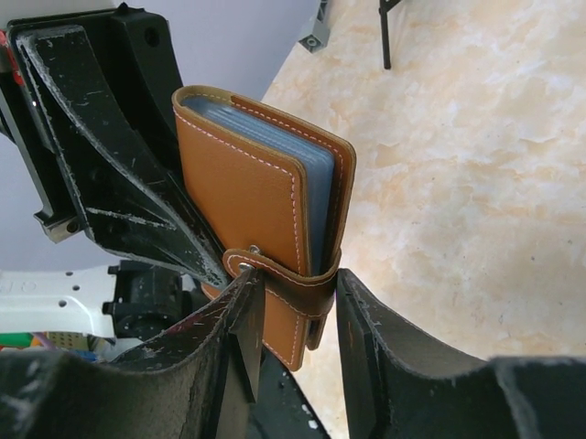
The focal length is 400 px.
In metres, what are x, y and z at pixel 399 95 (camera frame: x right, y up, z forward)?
(0.119, 0.138, 0.435)

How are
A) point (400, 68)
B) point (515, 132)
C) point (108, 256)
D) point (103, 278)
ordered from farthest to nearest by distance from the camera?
point (108, 256), point (400, 68), point (103, 278), point (515, 132)

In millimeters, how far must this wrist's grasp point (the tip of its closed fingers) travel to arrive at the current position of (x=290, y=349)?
36

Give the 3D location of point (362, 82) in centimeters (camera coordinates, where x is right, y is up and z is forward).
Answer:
(8.7, 17.1, 49.2)

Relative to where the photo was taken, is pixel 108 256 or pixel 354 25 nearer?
pixel 354 25

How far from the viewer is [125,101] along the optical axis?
0.592 feet

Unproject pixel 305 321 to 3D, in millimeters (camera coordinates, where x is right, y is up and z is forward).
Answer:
(5, -39, 150)

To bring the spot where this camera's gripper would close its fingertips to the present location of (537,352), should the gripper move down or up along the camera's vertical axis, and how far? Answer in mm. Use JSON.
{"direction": "down", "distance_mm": 68}

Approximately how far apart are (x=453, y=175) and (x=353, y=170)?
0.258 m

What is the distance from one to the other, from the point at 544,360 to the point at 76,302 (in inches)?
17.59

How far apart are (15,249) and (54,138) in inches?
23.72

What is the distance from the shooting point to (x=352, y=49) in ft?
1.745

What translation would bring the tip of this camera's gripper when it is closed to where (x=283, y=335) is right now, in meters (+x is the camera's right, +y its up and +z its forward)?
(-0.006, -0.026, 0.013)

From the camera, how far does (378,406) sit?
0.207 feet

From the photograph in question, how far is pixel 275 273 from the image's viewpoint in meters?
0.146

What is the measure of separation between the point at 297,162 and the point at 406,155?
0.307 metres

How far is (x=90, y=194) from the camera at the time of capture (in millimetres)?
183

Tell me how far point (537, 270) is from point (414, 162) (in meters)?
0.158

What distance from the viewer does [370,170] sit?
1.408 ft

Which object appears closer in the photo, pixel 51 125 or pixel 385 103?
pixel 51 125

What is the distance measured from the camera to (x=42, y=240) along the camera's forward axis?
2.181 feet

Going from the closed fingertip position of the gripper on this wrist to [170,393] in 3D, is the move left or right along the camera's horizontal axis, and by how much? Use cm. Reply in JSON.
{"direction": "left", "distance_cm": 1.7}

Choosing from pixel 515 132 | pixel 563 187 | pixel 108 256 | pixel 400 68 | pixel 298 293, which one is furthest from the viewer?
pixel 108 256

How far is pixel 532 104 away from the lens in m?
0.318

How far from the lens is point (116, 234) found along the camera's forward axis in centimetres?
19.5

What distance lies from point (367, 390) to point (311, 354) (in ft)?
1.132

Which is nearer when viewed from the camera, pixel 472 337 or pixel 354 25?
pixel 472 337
